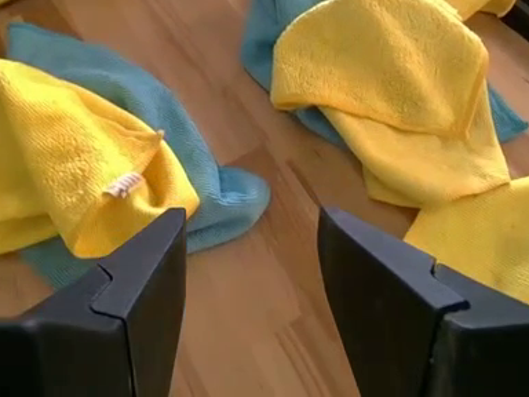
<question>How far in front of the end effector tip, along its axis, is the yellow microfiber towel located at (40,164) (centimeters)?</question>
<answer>The yellow microfiber towel located at (40,164) lies ahead of the gripper tips, along the gripper axis, by 16.0 centimeters.</answer>
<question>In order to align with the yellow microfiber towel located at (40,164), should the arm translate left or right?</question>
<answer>Aligning the TCP with the yellow microfiber towel located at (40,164) requires a shift to the left.</answer>
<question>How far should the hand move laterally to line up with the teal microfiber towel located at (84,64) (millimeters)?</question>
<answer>In the left-right direction, the teal microfiber towel located at (84,64) is displaced from the claw by 120 millimeters left.</answer>
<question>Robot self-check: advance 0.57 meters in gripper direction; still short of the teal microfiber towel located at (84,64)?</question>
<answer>Nope.</answer>
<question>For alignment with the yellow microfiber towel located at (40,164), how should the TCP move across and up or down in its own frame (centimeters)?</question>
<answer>To center the yellow microfiber towel located at (40,164) on the tool axis, the gripper moves 12.1 centimeters left and 5.1 centimeters down.</answer>
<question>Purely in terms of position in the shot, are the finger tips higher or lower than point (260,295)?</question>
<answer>The finger tips are higher in the shot.</answer>
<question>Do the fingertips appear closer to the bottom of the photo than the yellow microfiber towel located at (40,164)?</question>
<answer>Yep.</answer>
